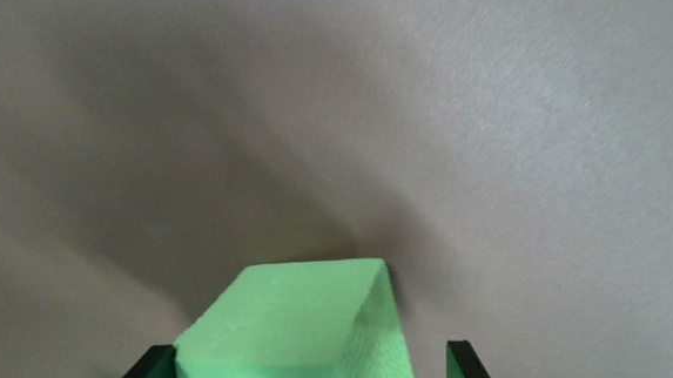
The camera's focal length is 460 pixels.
Q1. What's the fingertip-to-target distance if the target is the green block at pixel <295, 371>? Use centimeters. No need to be exact. Answer in JSON.
A1. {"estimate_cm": 4}

